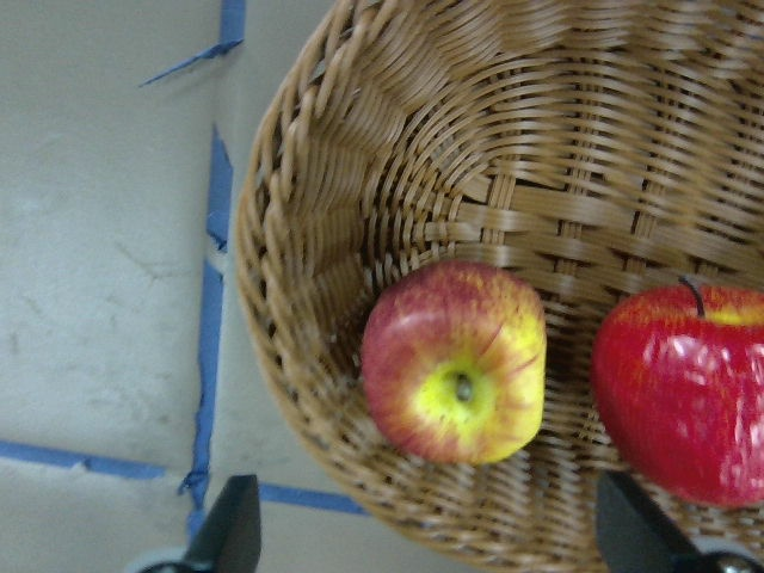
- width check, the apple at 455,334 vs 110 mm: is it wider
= No.
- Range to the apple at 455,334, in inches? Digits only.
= 7.1
